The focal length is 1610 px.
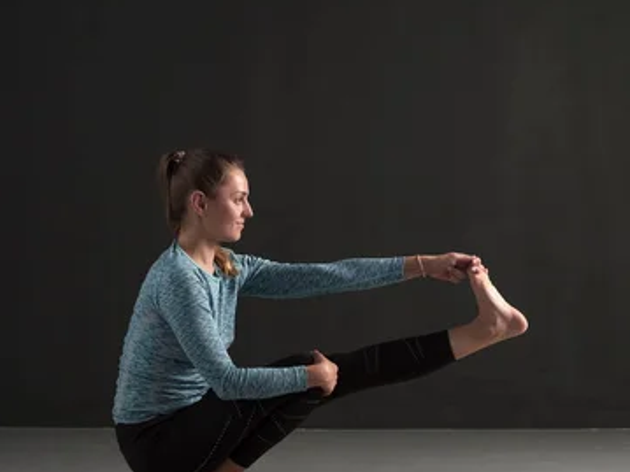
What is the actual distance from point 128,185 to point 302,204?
606mm

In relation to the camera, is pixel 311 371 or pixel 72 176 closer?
pixel 311 371

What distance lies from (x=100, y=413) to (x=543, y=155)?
5.80ft

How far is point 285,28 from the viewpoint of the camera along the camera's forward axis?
5.58 meters

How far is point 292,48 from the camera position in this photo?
5.58 m

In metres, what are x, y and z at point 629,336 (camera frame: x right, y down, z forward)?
(1.08, 0.35, 5.60)

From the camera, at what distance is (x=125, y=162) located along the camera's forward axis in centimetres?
558

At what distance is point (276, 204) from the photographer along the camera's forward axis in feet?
18.3

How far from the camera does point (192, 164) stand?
3660 mm

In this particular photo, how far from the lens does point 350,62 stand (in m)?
5.58

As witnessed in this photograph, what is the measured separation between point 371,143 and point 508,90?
0.50m

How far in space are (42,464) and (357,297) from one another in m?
1.38

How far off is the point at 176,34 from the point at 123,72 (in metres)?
0.23

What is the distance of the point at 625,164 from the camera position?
5594 millimetres

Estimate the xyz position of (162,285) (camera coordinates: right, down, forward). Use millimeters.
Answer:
(-338, 109, 3566)

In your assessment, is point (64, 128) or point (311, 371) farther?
point (64, 128)

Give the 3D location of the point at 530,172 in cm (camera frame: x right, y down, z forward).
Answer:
(74, -22, 559)

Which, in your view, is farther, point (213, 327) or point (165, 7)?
point (165, 7)

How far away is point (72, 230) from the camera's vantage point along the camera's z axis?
18.3 ft

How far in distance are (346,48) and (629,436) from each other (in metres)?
1.62

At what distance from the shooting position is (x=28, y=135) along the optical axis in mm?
5568
